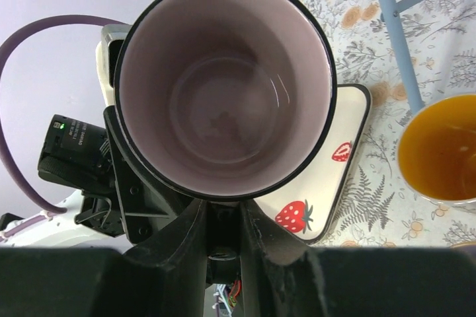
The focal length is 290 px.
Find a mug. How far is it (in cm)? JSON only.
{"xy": [225, 89], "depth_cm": 15.8}
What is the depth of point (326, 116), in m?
0.114
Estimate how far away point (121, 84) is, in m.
0.116
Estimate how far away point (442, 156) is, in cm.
27.4
